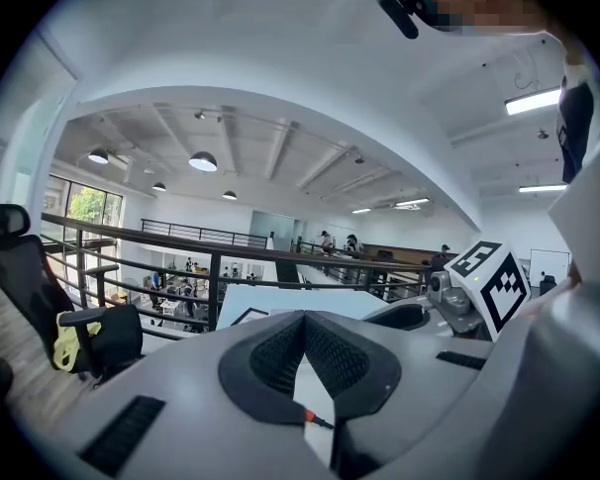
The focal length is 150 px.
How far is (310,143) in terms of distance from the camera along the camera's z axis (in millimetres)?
3909

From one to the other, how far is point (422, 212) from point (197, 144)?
27.404ft

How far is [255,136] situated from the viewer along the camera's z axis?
12.525 ft

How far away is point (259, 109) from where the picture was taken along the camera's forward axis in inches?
43.07

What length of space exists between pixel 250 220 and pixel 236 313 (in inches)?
228.32

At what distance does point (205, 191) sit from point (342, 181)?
5558 mm

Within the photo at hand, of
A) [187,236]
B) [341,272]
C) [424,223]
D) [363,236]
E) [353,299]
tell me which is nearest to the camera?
[353,299]

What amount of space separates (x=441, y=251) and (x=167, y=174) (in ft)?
36.524

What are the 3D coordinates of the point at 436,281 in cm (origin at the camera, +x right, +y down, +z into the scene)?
(16.6, 5.1, 14.1)

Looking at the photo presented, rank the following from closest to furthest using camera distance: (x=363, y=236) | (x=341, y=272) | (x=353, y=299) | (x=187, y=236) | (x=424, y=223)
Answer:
(x=353, y=299)
(x=341, y=272)
(x=424, y=223)
(x=187, y=236)
(x=363, y=236)

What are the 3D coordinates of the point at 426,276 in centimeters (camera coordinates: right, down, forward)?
(167.4, 48.6, 160.2)

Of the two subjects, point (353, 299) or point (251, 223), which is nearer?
point (353, 299)

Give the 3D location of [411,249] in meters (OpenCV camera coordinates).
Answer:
(4.365, 0.386, 5.054)

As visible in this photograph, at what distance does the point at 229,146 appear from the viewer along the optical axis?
400.7cm

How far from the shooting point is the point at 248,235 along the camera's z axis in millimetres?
5904

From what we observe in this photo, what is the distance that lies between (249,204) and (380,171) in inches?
197.60

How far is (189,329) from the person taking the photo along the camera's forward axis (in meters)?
2.594

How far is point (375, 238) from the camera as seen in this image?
6.288m

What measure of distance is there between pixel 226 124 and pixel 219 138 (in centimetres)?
79.9

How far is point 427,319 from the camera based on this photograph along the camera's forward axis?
0.410 ft

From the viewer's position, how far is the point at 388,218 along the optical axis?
19.677 feet

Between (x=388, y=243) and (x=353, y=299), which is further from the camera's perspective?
(x=388, y=243)
